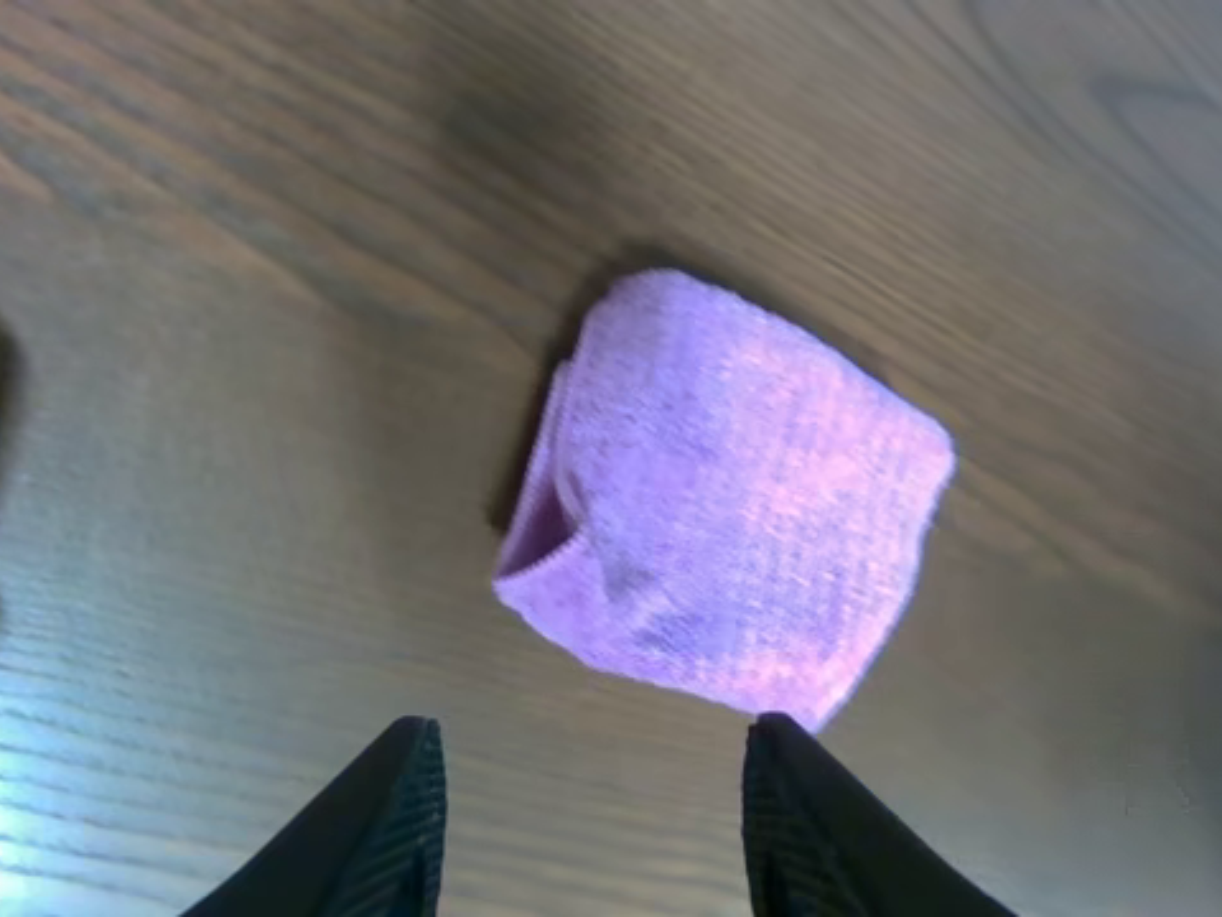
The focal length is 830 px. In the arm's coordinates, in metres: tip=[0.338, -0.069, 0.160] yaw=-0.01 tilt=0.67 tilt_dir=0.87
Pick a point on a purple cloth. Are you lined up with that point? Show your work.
Purple cloth: at (739, 472)
Where the gripper would land if lowered vertically: (320, 593)
Gap right in the image ≈ 0.122 m
Gap up in the image ≈ 0.038 m
Image right, in the arm's axes = (cos(yaw), sin(yaw)) = (cos(-0.01), sin(-0.01)) = (1.000, -0.010)
Image up, in the arm's axes = (-sin(yaw), cos(yaw)) = (0.010, 1.000)
Move = gap right × image right + gap up × image up = 0.122 × (1.000, -0.010) + 0.038 × (0.010, 1.000) = (0.122, 0.037) m
Target = tip + move = (0.338, -0.069) + (0.122, 0.037) = (0.460, -0.032) m
Distance to move = √(0.122² + 0.037²) = 0.127 m
Lined up (within 0.02 m)? 0.127 ≥ 0.02, so no
